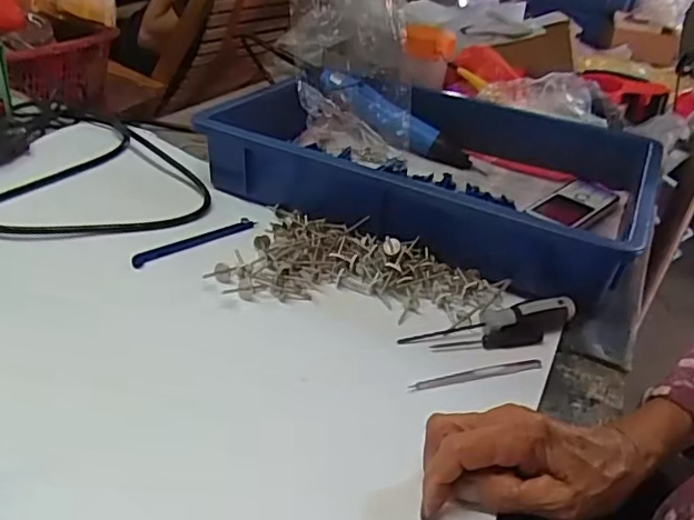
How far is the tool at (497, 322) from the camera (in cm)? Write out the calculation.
Opposite edges: (397, 340), (574, 314)
True size parallel to the image plane: about 13.8 cm
Size in pixels = sqrt((574 - 397)^2 + (340 - 314)^2) = 179 px
Focal length: about 630 px
Distance from the camera = focal length * true size / size in pixels = 630 * 13.8 / 179 = 48.6 cm
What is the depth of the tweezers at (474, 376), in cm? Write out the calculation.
Opposite edges: (408, 387), (541, 362)
True size parallel to the image plane: about 9.7 cm
Size in pixels = sqrt((541 - 408)^2 + (387 - 362)^2) = 135 px
Distance from the camera = focal length * true size / size in pixels = 630 * 9.7 / 135 = 45.3 cm
